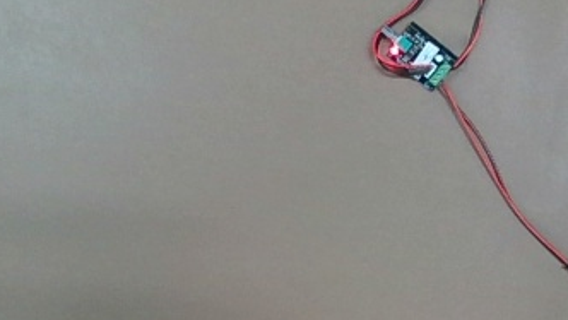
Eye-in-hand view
The overall length of the small circuit board at (418, 48) works out to 5.0 cm.
The real width of the small circuit board at (418, 48) is roughly 3.3 cm.
Along the camera's viewing axis, the small circuit board at (418, 48) is 54.2 cm out.
